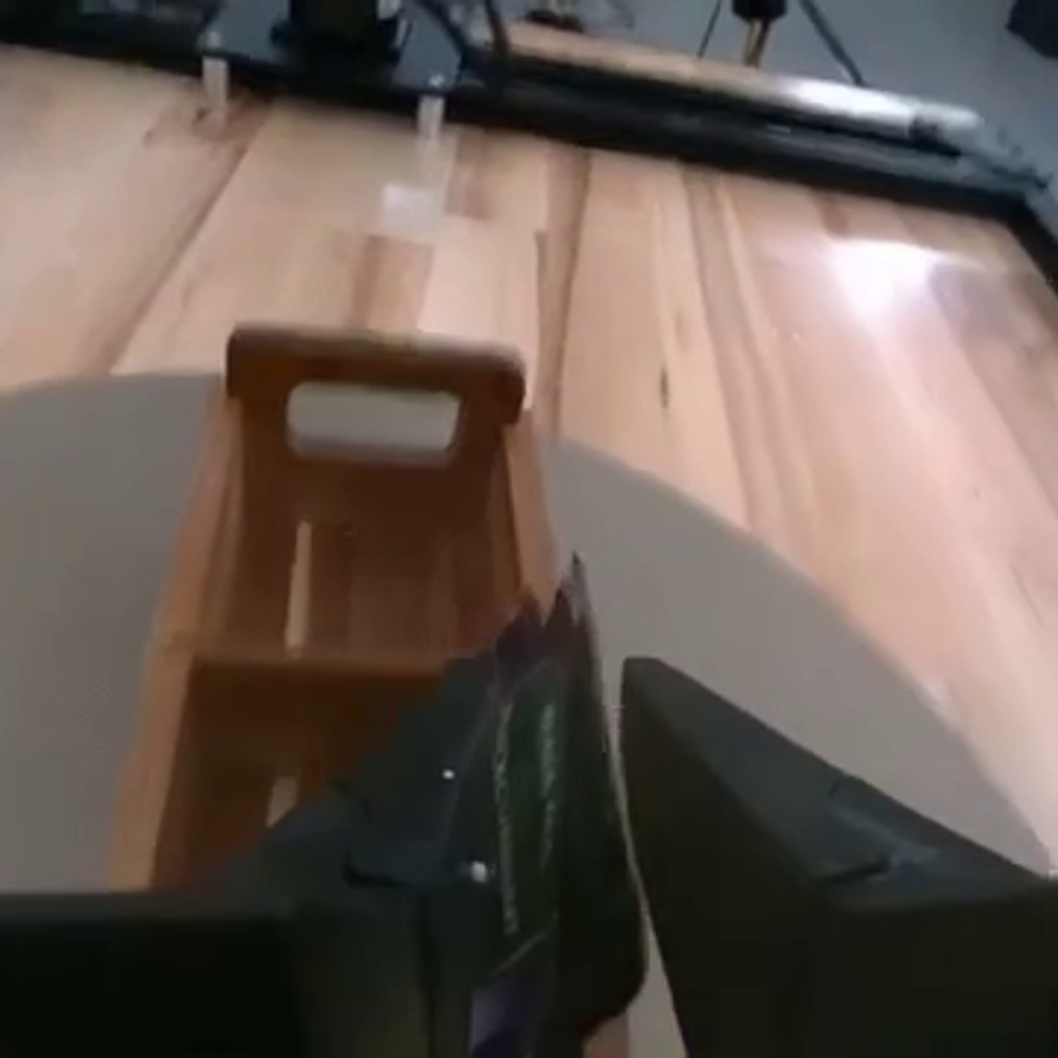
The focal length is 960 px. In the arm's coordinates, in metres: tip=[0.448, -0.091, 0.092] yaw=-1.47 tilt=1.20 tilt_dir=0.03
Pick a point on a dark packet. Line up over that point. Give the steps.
Dark packet: at (530, 809)
Going straight down, the gripper lands at: (446, 1033)
Gap right in the image ≈ -0.006 m (measured in the arm's xy plane; from this camera angle, the point appears right of the landing spot)
Gap up in the image ≈ -0.016 m (measured in the arm's xy plane; from this camera angle, the point appears above the landing spot)
Image right, in the arm's axes = (cos(yaw), sin(yaw)) = (cos(-1.47), sin(-1.47)) = (0.101, -0.995)
Image up, in the arm's axes = (-sin(yaw), cos(yaw)) = (0.995, 0.101)
Move = gap right × image right + gap up × image up = -0.006 × (0.101, -0.995) + (-0.016) × (0.995, 0.101) = (-0.017, 0.004) m
New position = tip + move = (0.448, -0.091) + (-0.017, 0.004) = (0.431, -0.087) m
Length of the move = √((-0.017)² + 0.004²) = 0.017 m
Already lined up (within 0.02 m)? 0.017 < 0.02, so yes
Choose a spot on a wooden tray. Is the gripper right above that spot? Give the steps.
Wooden tray: at (333, 603)
Going straight down, the gripper lands at: (446, 1033)
Gap right in the image ≈ -0.032 m
Gap up in the image ≈ 0.096 m
Image right, in the arm's axes = (cos(yaw), sin(yaw)) = (cos(-1.47), sin(-1.47)) = (0.101, -0.995)
Image up, in the arm's axes = (-sin(yaw), cos(yaw)) = (0.995, 0.101)
Move = gap right × image right + gap up × image up = -0.032 × (0.101, -0.995) + 0.096 × (0.995, 0.101) = (0.092, 0.042) m
New position = tip + move = (0.448, -0.091) + (0.092, 0.042) = (0.540, -0.049) m
Length of the move = √(0.092² + 0.042²) = 0.101 m
Lined up (within 0.02 m)? 0.101 ≥ 0.02, so no
